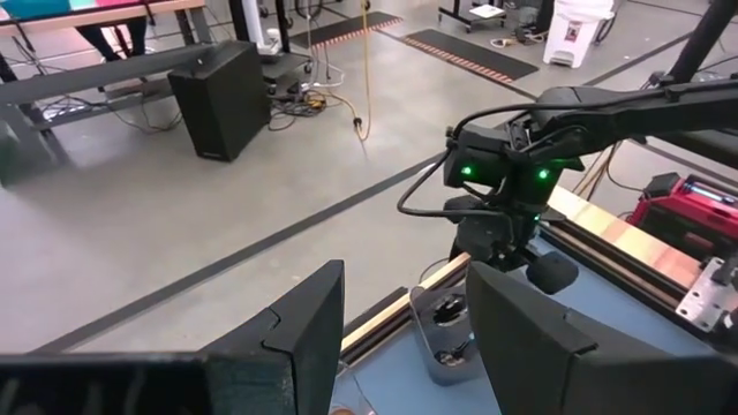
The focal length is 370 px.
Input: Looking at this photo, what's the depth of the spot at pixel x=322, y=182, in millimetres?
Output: 2288 mm
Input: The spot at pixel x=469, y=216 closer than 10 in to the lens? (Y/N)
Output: N
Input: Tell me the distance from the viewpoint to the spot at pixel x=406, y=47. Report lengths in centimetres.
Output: 394.6 cm
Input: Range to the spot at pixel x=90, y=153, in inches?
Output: 98.4 in
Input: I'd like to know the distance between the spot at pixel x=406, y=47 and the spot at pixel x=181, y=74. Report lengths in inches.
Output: 100.9 in
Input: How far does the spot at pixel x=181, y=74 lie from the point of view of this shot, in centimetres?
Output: 204.2 cm
